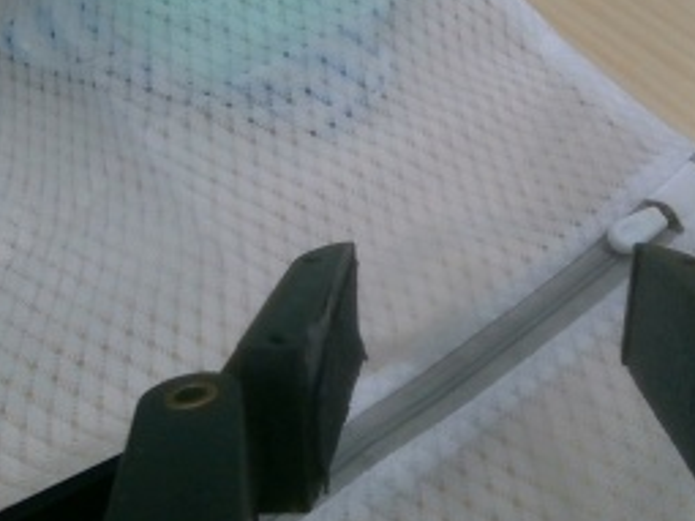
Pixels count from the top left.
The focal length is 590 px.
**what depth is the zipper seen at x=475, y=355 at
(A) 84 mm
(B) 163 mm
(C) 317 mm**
B

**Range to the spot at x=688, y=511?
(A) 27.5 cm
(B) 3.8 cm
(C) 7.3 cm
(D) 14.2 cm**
D

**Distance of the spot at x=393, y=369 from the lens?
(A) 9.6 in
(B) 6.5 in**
B

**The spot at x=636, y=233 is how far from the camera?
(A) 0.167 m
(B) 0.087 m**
A

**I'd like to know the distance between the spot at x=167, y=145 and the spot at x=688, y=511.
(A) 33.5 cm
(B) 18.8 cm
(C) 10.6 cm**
B

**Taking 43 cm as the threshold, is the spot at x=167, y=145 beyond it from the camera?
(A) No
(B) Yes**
A

